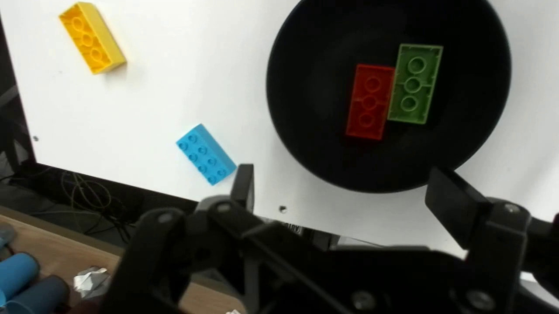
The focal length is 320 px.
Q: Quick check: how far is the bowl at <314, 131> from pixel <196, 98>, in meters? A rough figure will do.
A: Somewhere around 0.14 meters.
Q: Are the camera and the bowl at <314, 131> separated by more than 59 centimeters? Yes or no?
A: no
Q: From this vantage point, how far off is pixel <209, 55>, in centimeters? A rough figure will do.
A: The camera is 33 centimeters from pixel <209, 55>.
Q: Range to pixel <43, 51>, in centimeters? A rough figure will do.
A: It's 37 centimeters away.
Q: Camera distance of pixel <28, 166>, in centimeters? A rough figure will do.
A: Somewhere near 161 centimeters.
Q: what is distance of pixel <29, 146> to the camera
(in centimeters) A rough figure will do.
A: 155 centimeters from the camera.
